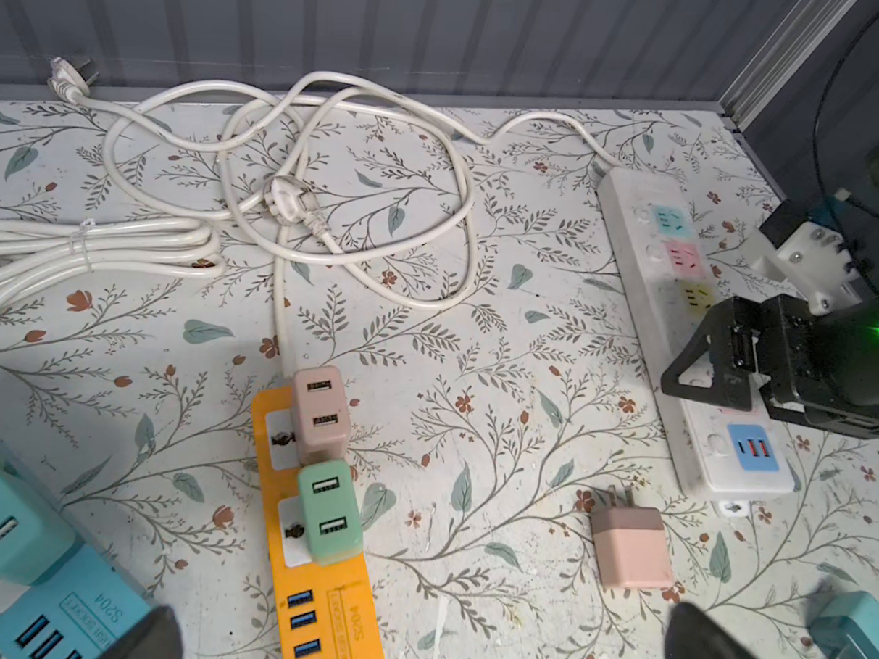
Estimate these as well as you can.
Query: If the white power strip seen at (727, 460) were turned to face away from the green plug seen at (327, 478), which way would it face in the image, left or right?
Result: Right
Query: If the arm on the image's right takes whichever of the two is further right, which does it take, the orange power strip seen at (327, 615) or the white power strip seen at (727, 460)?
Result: The white power strip
